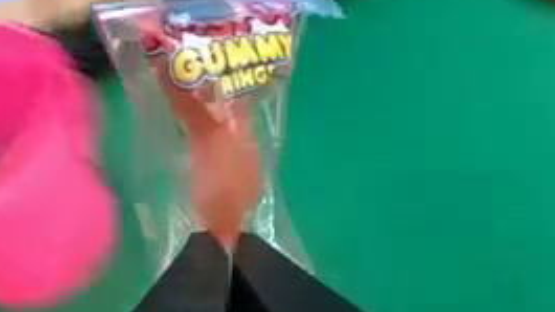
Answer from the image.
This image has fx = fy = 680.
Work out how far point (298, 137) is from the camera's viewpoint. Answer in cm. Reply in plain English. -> It's about 44.2 cm away.
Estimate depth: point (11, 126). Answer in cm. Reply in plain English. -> Roughly 42.5 cm from the viewpoint.
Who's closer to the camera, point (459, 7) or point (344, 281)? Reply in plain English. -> Looks like point (344, 281).
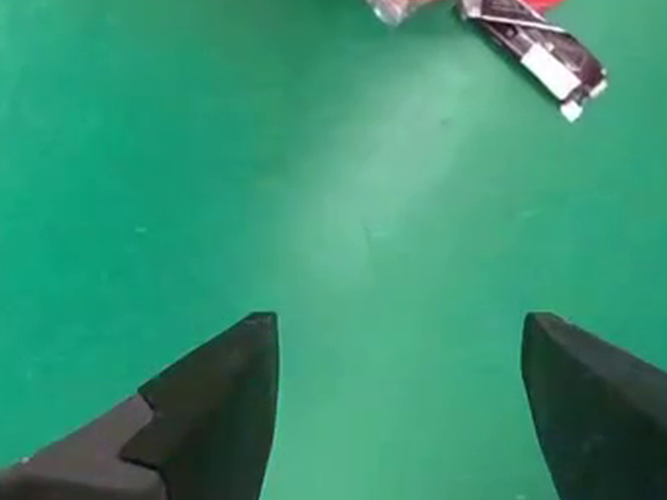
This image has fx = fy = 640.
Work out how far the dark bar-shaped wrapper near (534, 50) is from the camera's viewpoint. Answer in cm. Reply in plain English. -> It's about 32.1 cm away.
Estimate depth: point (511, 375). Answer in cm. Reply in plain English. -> Roughly 31.6 cm from the viewpoint.
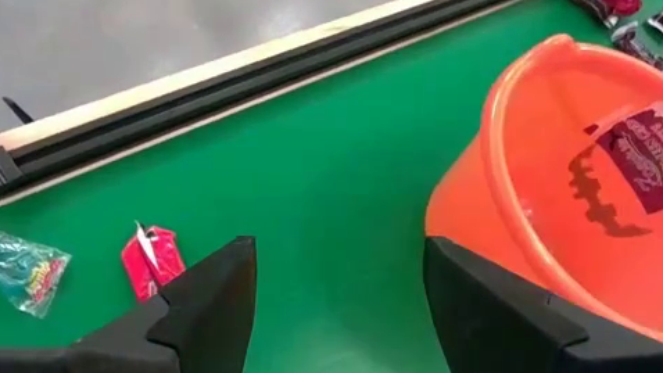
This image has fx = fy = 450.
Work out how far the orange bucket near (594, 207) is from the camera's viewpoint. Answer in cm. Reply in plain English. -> It's about 32.7 cm away.
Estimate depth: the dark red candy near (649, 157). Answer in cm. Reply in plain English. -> Roughly 29.1 cm from the viewpoint.
